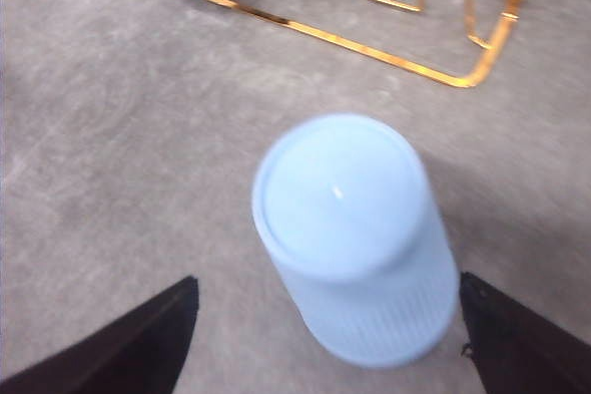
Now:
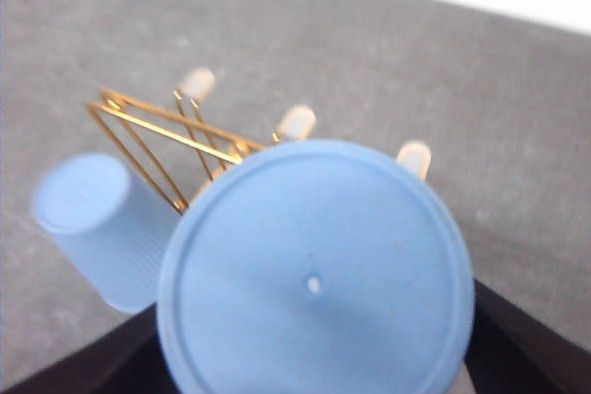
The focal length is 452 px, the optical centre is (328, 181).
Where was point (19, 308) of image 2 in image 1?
[73, 29]
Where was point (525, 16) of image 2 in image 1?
out of view
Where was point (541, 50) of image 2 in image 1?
out of view
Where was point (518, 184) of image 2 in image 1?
out of view
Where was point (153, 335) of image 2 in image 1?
on the gripper
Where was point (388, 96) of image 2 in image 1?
out of view
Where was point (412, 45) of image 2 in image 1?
out of view
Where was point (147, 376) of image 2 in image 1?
on the gripper
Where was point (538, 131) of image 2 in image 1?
out of view
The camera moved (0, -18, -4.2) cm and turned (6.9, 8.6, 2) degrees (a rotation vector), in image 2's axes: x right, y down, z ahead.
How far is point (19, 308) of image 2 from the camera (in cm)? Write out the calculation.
Match in image 1: (73, 29)
Lens distortion: small
Corrected for the turn = (73, 29) rotated by (-6.9, -8.6, -2) degrees = (-19, 86)
Disparity in y = 86 - 308 = -222 px
Pixels from centre = 86 - 181 = -95 px
Depth = (focal length * move down - pixels from centre * move ahead) / disparity = (452 * (-18) - (-95) * (-4.2)) / (-222) = (-8136 - 399) / (-222) = -8535 / (-222) = 38.4 cm
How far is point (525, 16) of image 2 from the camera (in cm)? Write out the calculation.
Match in image 1: out of view, so can't triangulate
Depth by eye ~ 52.3 cm
